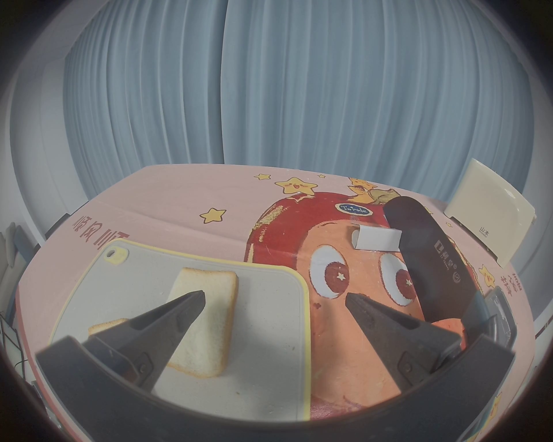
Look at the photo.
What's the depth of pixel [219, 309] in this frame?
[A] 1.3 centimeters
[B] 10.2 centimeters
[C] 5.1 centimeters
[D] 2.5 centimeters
[B] 10.2 centimeters
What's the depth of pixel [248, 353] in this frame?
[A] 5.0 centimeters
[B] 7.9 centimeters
[B] 7.9 centimeters
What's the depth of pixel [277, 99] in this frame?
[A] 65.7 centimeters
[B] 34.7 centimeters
[A] 65.7 centimeters
